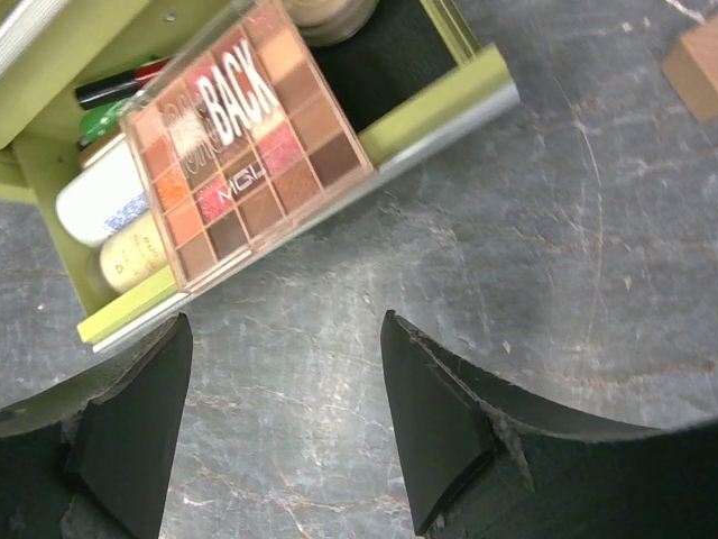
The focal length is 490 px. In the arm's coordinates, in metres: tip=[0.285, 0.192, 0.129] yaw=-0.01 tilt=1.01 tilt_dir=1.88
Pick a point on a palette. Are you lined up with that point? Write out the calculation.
Palette: at (251, 157)
Going straight down, the gripper lands at: (389, 312)
Offset right in the image: about -0.041 m
Offset up in the image: about 0.070 m
Image right, in the arm's axes = (cos(yaw), sin(yaw)) = (cos(-0.01), sin(-0.01)) = (1.000, -0.010)
Image up, in the arm's axes = (-sin(yaw), cos(yaw)) = (0.010, 1.000)
Move = offset right * image right + offset up * image up = -0.041 * (1.000, -0.010) + 0.070 * (0.010, 1.000) = (-0.040, 0.070) m
Goal = tip + move = (0.285, 0.192) + (-0.040, 0.070) = (0.245, 0.262) m
Distance to move = sqrt((-0.040)^2 + 0.070^2) = 0.081 m
Lined up (within 0.02 m)? 0.081 >= 0.02, so no
